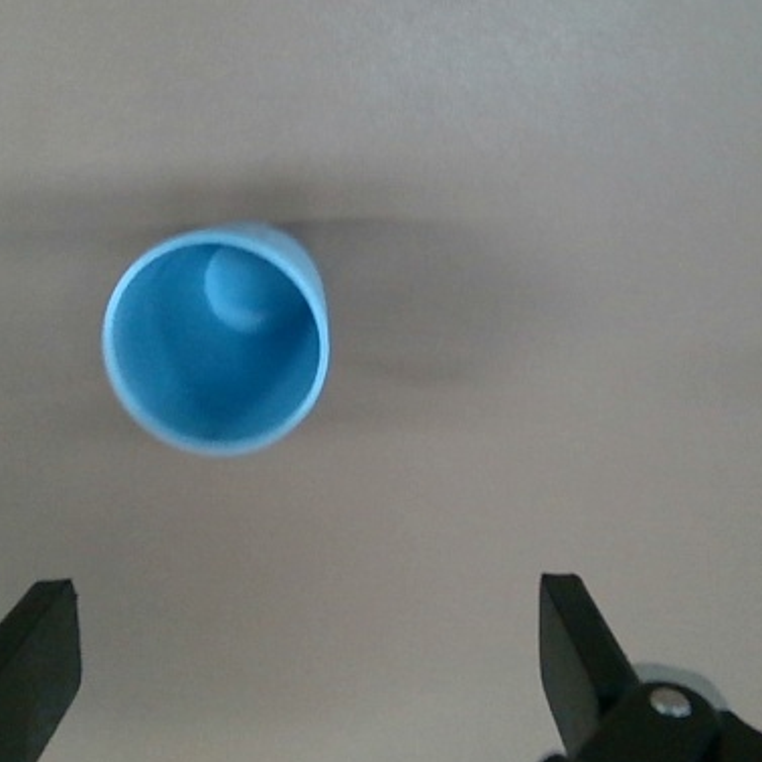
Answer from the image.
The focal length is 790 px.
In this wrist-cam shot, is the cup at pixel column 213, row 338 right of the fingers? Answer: no
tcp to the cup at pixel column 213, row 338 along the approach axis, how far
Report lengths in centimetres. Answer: Roughly 20.0 centimetres.
